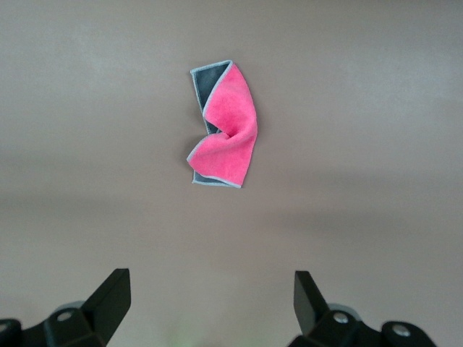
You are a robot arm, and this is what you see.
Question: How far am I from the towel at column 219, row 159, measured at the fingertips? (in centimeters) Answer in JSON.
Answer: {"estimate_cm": 38.1}

